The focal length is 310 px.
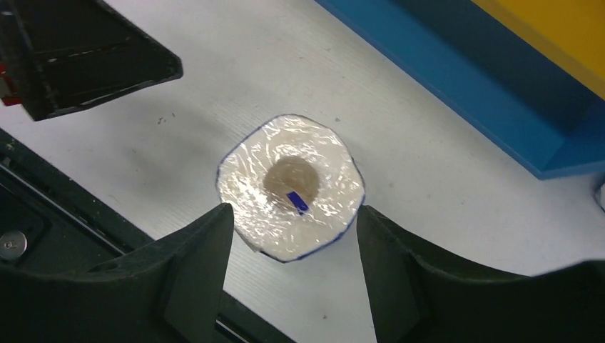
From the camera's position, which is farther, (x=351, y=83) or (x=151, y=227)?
(x=351, y=83)

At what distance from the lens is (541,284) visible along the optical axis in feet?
0.13

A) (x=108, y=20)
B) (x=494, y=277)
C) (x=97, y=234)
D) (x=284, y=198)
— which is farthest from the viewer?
(x=97, y=234)

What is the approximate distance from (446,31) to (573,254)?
11.22 inches

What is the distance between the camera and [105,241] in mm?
331

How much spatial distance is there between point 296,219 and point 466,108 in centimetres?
24.9

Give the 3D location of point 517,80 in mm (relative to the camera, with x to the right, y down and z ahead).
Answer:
(249, -104, 350)

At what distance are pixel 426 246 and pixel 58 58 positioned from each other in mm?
176

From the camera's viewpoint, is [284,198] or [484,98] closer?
[284,198]

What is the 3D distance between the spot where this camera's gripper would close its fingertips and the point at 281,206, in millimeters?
77

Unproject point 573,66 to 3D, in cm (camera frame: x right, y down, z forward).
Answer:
(19.9, -7.5, 22.2)

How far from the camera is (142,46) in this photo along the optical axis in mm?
172

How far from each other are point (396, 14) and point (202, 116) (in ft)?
0.84

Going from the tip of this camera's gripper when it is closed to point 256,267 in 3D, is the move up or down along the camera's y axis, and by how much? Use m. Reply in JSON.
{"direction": "down", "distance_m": 0.084}

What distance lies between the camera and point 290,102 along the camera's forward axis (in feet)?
1.17

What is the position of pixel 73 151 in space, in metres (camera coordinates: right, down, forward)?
(-0.255, -0.022, 0.344)

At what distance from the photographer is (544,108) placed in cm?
34.6

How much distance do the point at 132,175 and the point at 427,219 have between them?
32.9 centimetres

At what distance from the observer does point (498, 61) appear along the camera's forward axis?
13.91 inches

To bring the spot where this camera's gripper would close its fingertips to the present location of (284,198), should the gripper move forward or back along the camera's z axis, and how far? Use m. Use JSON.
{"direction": "forward", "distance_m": 0.078}

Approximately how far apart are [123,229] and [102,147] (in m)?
0.10

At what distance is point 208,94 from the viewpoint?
1.169 ft

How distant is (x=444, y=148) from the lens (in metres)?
0.35

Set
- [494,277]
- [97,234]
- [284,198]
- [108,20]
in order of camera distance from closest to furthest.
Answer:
[494,277] → [108,20] → [284,198] → [97,234]

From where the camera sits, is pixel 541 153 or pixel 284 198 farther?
pixel 541 153

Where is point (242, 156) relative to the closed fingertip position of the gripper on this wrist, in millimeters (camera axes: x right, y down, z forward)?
(-40, -29, 82)

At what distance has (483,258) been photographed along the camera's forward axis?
1.093 ft
